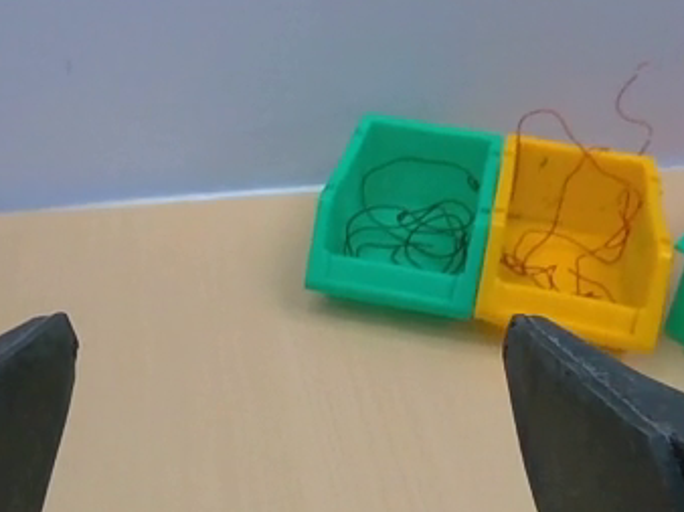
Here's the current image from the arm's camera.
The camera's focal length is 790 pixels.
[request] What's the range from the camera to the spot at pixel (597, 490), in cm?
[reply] 10.7 centimetres.
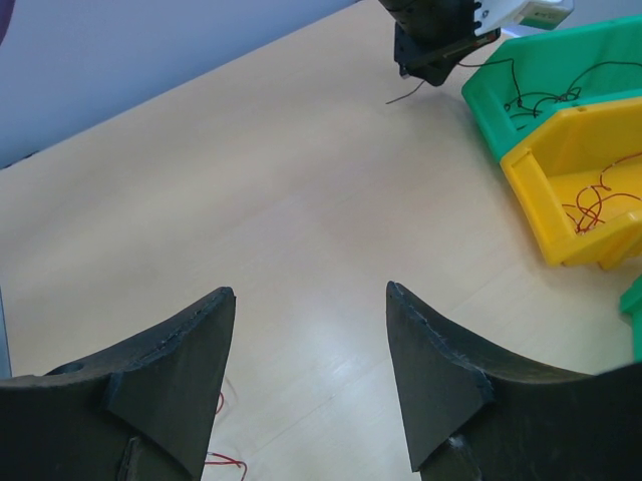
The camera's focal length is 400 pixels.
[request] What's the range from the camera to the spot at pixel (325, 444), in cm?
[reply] 28.5 centimetres.
